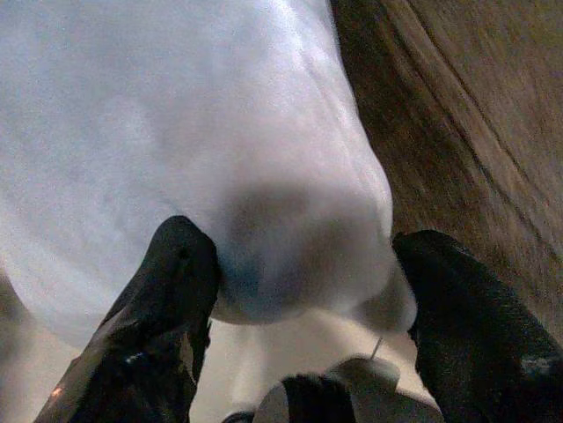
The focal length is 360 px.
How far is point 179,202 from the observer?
0.277ft

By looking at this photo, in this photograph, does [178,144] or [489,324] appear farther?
[178,144]

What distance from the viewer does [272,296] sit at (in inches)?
3.04

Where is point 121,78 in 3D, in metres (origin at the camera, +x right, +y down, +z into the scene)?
(-0.042, -0.034, 0.090)

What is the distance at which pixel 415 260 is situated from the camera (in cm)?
8.1

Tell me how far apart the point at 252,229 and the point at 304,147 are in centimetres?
2.1

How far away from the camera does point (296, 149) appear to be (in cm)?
7.7

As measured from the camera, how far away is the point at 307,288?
0.076m

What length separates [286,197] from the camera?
0.248ft

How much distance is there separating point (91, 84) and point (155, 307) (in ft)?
0.217

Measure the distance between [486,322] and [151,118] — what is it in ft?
0.281

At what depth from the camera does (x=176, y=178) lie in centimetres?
8.5

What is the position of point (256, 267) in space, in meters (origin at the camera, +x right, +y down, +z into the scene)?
(-0.006, 0.012, 0.077)

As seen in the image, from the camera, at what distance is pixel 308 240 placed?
0.246ft

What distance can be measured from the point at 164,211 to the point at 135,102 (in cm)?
2.9

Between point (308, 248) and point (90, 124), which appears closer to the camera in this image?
point (308, 248)
